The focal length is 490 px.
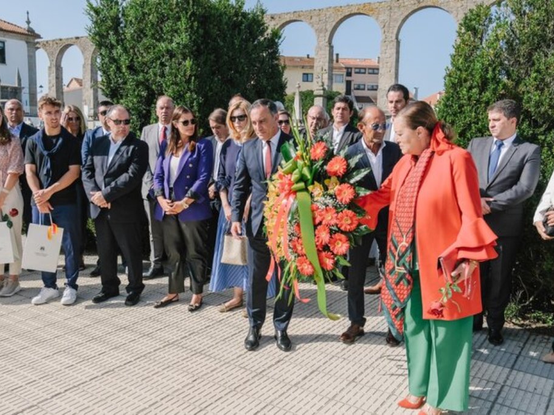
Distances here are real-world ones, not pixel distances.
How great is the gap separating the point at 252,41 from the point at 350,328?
550 cm

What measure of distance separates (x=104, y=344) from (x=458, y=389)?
298 centimetres

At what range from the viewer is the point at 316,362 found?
4.04 meters

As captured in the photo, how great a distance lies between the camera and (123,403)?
3373 mm

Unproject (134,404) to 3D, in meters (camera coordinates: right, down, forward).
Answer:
(-0.98, 1.35, 3.36)

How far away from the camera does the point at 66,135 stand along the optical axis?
18.3 feet

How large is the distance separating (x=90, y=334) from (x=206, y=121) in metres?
3.69

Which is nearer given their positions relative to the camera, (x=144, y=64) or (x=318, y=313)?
(x=318, y=313)

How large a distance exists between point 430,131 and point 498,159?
5.01ft

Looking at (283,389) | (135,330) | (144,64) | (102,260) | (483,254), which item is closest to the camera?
(483,254)

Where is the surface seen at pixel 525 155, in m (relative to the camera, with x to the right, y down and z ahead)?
(2.11, -0.44, 4.13)

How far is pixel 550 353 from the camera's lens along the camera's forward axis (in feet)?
13.3

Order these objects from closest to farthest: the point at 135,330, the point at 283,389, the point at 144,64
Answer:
the point at 283,389 < the point at 135,330 < the point at 144,64

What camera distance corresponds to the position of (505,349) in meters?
4.29

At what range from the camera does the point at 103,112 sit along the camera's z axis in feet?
21.6

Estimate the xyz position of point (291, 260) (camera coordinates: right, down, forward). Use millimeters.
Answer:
(102, 375, 3427)

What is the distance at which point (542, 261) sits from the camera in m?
4.57

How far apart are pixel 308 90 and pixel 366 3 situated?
60.5ft

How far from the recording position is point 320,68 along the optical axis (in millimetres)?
35409

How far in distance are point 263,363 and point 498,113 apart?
291cm

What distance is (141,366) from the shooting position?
12.9ft

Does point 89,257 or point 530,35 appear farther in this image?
point 89,257

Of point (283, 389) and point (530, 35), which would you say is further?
point (530, 35)
